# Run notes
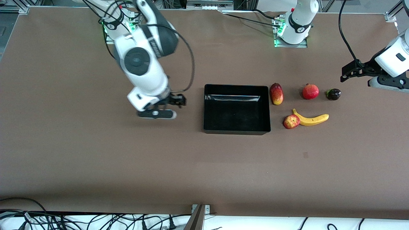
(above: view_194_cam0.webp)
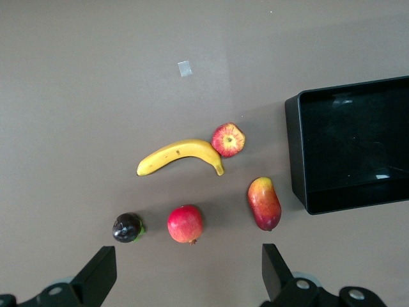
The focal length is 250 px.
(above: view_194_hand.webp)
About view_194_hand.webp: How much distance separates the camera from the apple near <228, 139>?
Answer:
0.496 meters
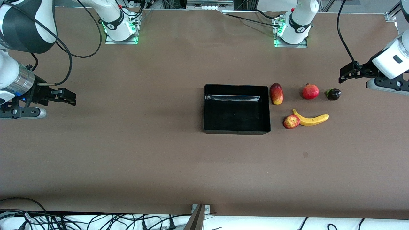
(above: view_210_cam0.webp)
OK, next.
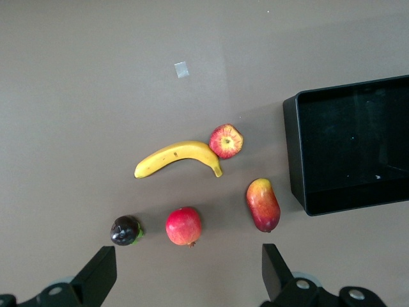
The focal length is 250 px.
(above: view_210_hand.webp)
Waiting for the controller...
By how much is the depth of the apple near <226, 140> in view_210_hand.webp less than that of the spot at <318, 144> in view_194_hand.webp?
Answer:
0.075 meters
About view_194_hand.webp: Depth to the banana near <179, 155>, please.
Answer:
0.525 meters
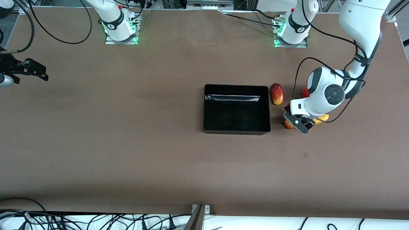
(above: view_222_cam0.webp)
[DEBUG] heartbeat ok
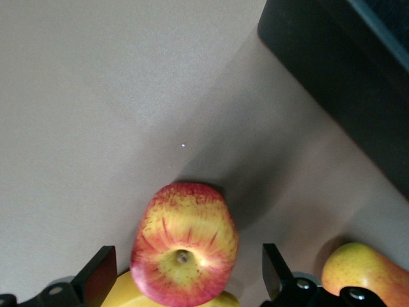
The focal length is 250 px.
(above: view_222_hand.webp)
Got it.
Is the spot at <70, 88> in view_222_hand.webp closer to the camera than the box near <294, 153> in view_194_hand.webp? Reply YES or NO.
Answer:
YES
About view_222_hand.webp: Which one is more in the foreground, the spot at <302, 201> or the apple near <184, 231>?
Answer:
the apple near <184, 231>
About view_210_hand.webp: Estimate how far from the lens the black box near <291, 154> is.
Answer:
0.532 meters
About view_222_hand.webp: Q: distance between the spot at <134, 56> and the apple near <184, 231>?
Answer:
0.132 meters
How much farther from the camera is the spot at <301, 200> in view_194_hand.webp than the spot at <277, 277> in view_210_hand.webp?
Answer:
0.403 meters
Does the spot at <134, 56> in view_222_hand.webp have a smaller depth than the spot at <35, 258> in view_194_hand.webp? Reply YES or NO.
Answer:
YES
